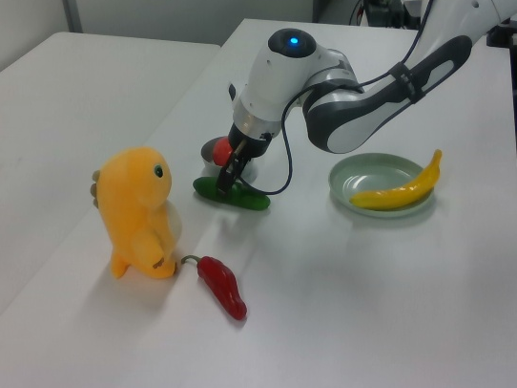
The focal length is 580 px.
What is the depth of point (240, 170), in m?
1.054
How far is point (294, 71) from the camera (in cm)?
86.2
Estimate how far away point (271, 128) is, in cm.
95.4
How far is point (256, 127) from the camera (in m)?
0.952
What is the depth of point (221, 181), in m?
1.038
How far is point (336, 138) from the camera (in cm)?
86.5
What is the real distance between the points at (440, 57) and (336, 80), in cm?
15.1
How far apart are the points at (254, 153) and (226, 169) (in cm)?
5.6
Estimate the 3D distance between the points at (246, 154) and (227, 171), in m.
0.045
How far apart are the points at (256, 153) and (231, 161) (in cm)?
4.8
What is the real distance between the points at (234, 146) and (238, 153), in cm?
1.4
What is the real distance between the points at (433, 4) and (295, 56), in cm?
20.7
